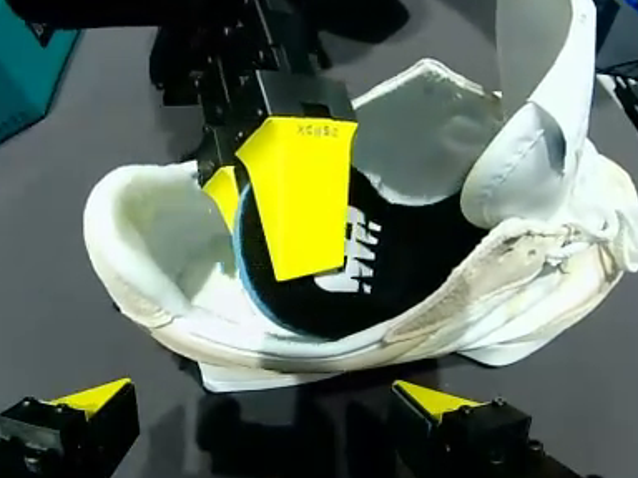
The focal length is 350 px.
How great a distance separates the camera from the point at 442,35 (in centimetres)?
28.7

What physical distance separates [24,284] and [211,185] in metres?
0.209

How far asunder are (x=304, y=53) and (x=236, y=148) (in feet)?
0.103

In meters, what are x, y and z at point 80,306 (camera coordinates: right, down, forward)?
(-0.152, 0.042, 0.185)

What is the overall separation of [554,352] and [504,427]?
0.473 feet

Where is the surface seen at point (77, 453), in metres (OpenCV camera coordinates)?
(-0.052, 0.047, 0.053)

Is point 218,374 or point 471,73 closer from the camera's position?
point 218,374

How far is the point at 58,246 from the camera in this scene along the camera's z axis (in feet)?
0.668

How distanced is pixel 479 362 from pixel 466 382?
1.3 cm

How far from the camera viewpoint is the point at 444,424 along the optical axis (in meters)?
0.073

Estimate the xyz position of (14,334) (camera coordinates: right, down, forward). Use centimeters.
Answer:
(-21.8, 6.6, 17.5)

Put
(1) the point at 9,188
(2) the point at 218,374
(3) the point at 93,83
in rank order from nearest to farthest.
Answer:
(2) the point at 218,374, (1) the point at 9,188, (3) the point at 93,83

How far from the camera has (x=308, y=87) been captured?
80mm

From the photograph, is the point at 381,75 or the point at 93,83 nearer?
the point at 381,75

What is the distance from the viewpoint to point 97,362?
0.170 m

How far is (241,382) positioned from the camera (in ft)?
0.524

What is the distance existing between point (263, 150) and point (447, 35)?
31.0cm

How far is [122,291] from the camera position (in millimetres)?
87

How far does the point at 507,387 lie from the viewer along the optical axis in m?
0.161

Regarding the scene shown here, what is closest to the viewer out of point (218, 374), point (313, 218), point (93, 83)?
point (313, 218)

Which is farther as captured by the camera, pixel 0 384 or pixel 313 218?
pixel 0 384

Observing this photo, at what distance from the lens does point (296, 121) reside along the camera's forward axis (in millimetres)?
76

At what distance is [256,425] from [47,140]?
313 millimetres
